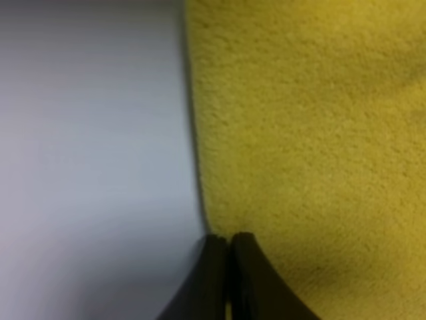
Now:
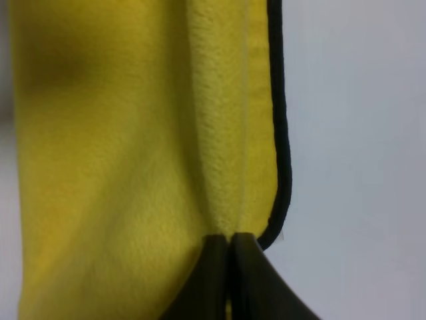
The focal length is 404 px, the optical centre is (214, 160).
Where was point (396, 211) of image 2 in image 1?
out of view
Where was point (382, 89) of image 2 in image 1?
out of view
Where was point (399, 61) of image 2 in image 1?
out of view
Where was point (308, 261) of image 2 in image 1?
out of view
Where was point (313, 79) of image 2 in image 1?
out of view
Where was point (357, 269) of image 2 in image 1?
out of view
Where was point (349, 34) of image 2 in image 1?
out of view
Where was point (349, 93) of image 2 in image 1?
out of view
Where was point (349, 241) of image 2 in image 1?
out of view
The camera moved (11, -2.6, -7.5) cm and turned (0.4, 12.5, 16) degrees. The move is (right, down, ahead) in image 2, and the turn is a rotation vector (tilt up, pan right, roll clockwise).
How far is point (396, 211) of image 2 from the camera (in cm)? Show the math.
Same point in image 1: out of view, so can't triangulate
Estimated depth ~ 31.9 cm
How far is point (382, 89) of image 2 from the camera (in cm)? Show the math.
Same point in image 1: out of view, so can't triangulate
Estimated depth ~ 29.0 cm
